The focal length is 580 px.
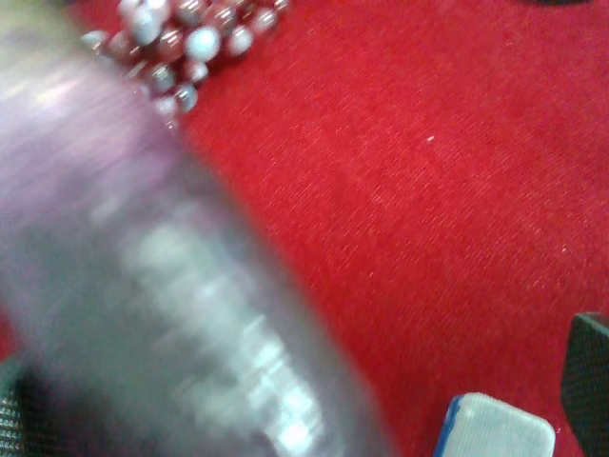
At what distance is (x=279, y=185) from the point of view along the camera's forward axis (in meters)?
0.358

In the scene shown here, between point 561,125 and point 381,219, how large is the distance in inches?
5.84

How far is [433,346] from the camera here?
34.3 cm

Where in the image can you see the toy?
(163,276)

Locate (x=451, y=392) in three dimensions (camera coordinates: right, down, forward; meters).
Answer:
(0.083, 0.094, 0.337)

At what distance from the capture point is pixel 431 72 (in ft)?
1.302

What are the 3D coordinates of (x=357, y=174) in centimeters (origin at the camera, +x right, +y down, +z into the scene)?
(3.2, -3.5, 36.8)

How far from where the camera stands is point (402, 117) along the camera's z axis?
384 mm

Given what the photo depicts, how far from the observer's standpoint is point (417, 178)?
1.224 feet

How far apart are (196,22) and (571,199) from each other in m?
0.260

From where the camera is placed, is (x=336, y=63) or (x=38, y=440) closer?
(x=38, y=440)

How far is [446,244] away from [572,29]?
0.196 meters

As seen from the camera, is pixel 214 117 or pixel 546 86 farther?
pixel 546 86

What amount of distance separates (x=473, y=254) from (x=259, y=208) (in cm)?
13.6

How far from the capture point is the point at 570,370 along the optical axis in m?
0.118

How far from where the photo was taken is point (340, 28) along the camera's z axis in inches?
15.61

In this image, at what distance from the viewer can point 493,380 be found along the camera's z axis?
34.2 cm

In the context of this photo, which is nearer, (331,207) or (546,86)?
(331,207)
